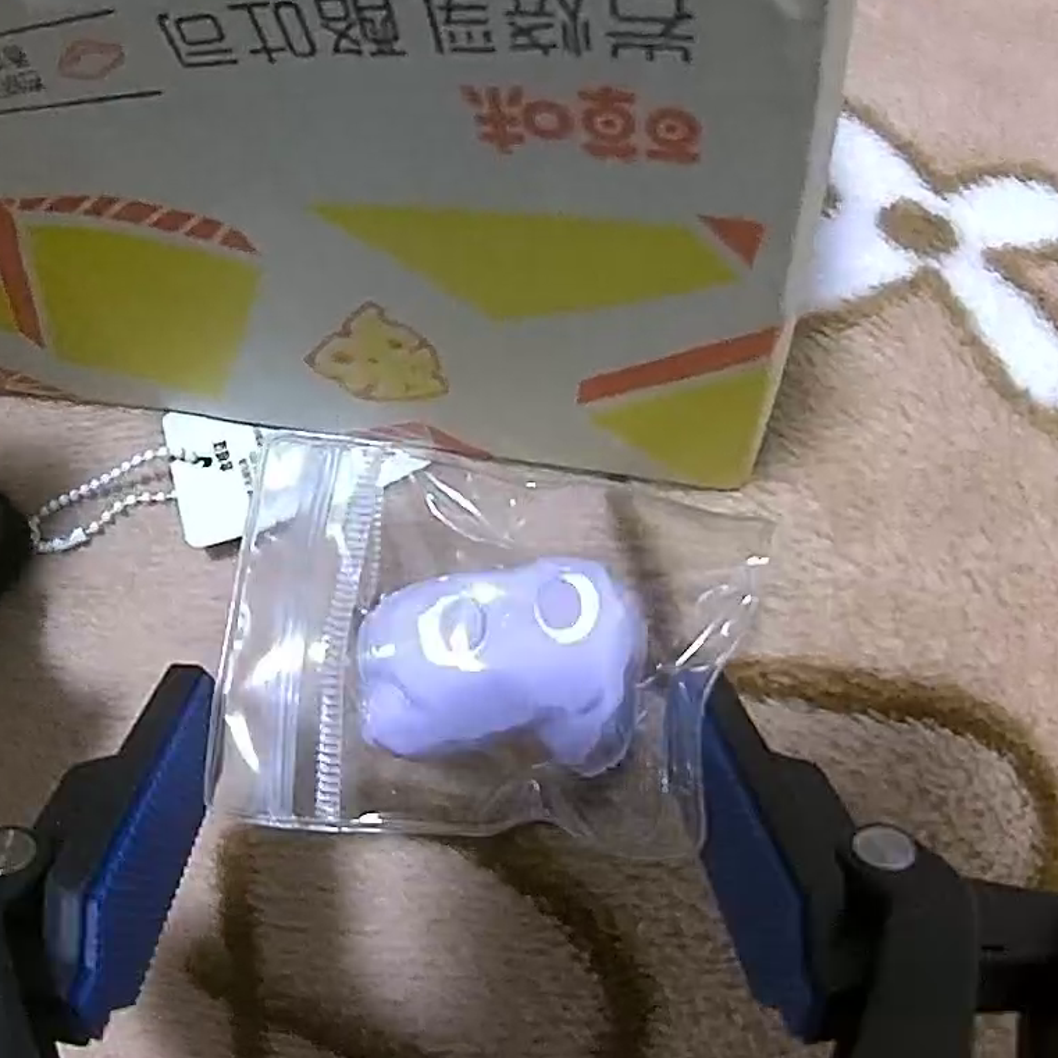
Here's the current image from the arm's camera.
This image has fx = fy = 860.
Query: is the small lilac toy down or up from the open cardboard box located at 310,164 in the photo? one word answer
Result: Down
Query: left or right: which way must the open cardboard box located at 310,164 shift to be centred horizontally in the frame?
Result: Right
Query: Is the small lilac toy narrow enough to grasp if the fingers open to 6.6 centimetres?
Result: Yes
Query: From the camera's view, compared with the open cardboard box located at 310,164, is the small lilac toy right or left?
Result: Right
